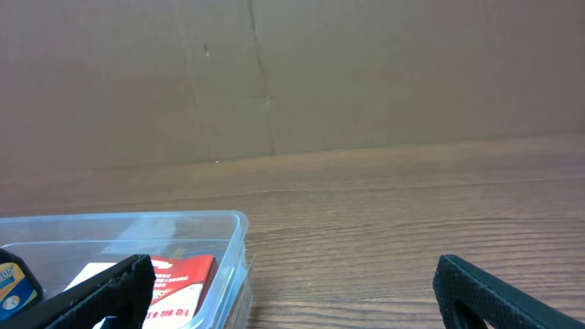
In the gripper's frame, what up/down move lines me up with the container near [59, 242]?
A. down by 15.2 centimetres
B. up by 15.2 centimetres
A. down by 15.2 centimetres
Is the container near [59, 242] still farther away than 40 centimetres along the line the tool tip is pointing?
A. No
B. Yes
A. No
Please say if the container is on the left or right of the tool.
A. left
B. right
A. left
